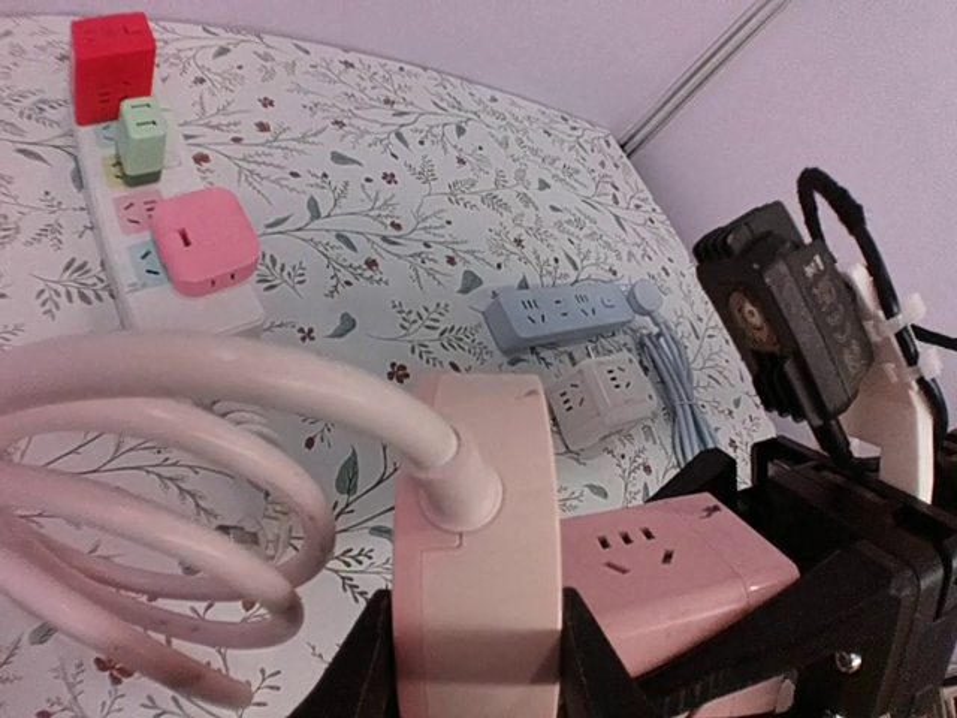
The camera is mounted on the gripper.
Quick check: the white adaptor at 606,395 wider than 30 millimeters?
[a] No [b] Yes
Answer:
b
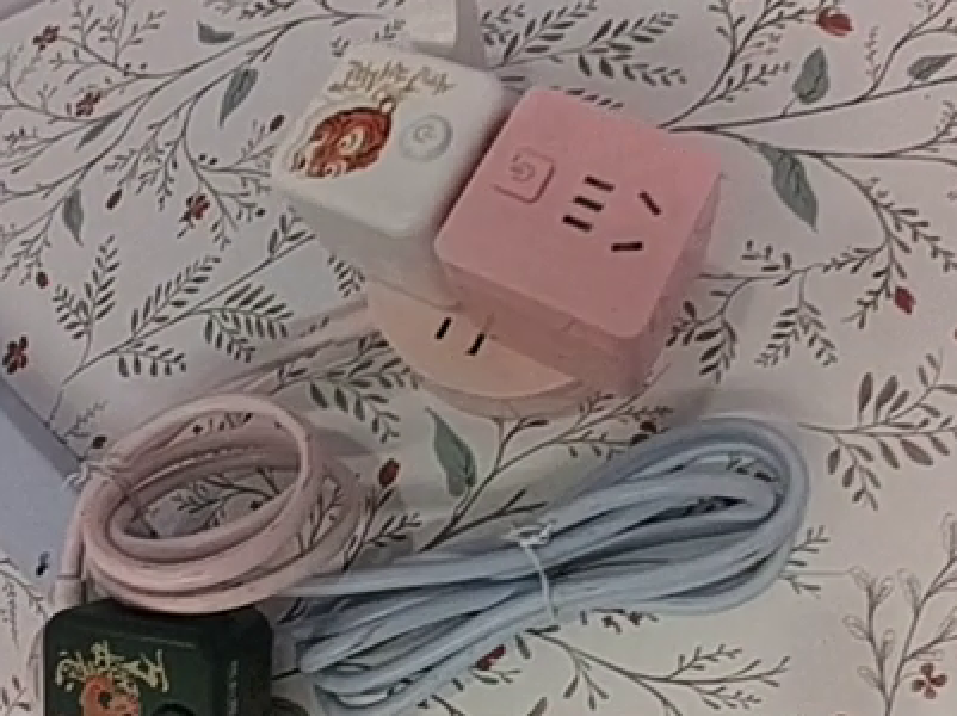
Quick check: the pale pink plug at 573,237 wider than 80 millimeters?
[a] Yes [b] No
Answer:
b
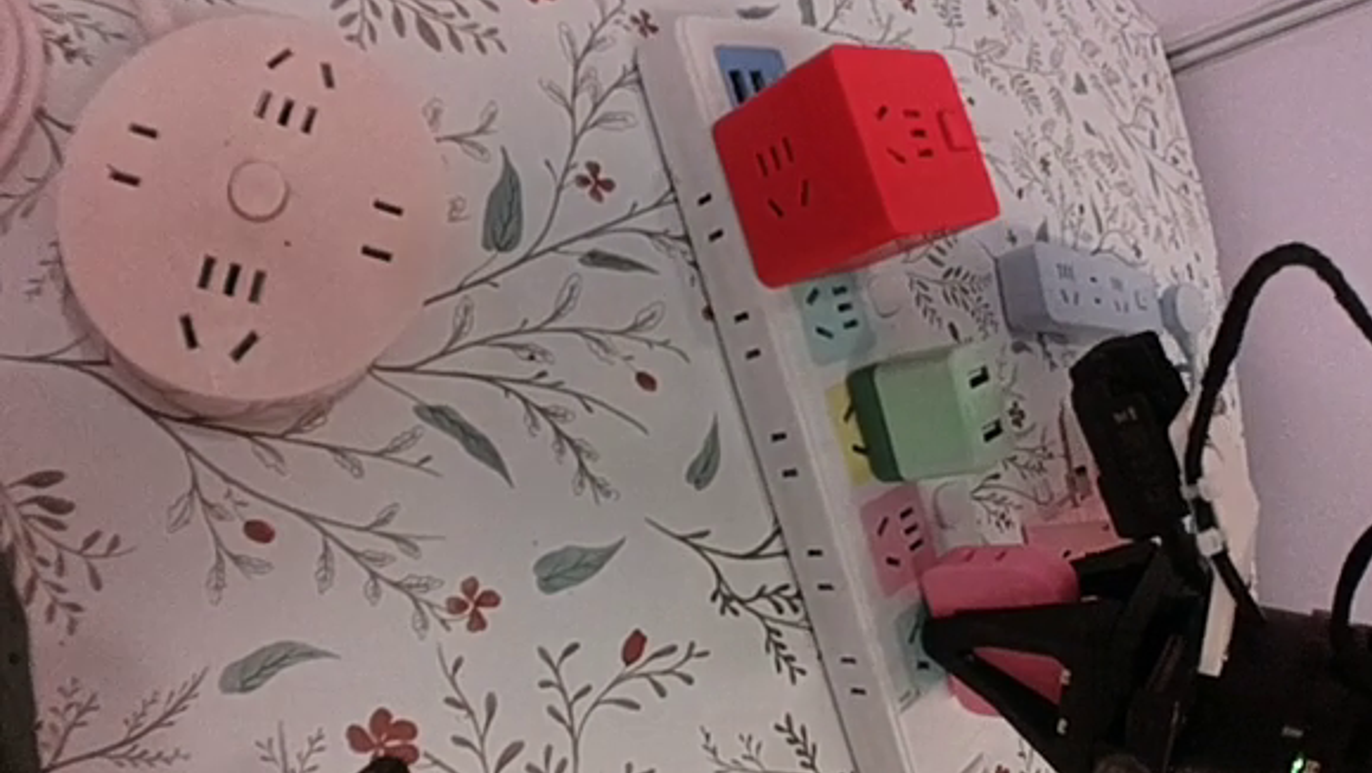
Quick check: the red cube adapter at 856,162 wider than 100 millimeters?
[a] Yes [b] No
Answer:
b
